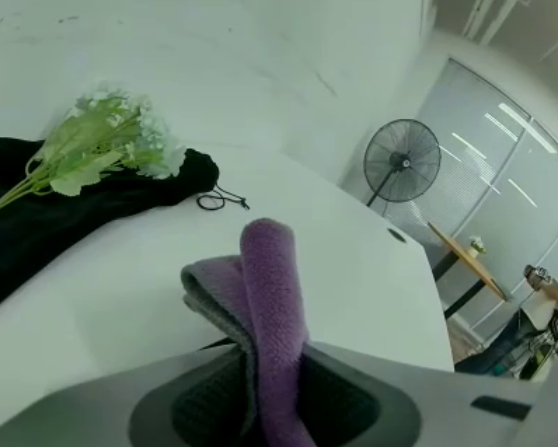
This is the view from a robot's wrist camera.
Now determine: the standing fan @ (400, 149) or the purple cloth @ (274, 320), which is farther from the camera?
The standing fan is the farther one.

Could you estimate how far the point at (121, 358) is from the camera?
8.6 centimetres or so.

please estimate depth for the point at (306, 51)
54.1 centimetres.

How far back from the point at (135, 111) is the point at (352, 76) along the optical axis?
69.1 centimetres farther.

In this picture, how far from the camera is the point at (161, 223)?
Roughly 19.4 centimetres.

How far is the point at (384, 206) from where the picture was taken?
That's 227.9 centimetres.

